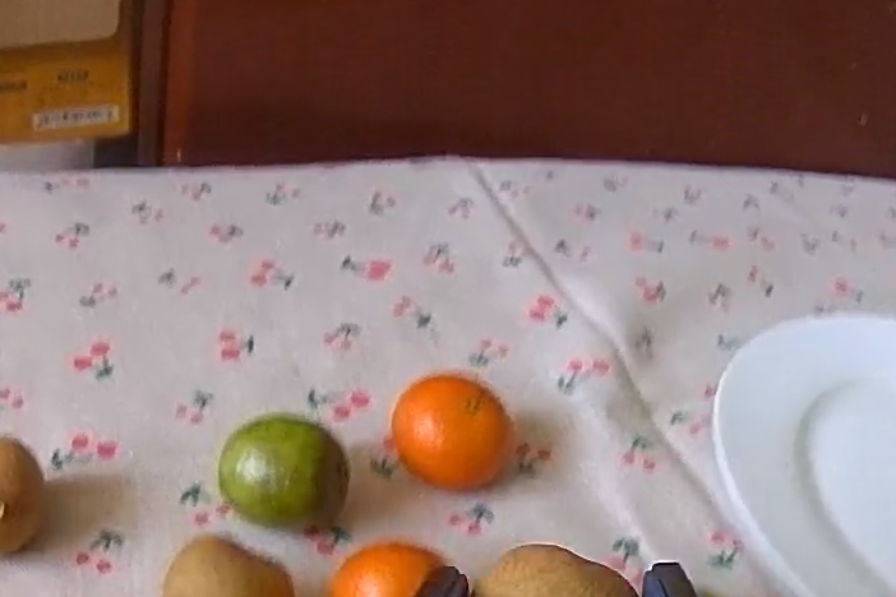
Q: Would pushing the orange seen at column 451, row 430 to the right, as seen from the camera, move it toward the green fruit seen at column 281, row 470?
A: no
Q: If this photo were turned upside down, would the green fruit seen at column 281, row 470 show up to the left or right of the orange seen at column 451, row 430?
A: right
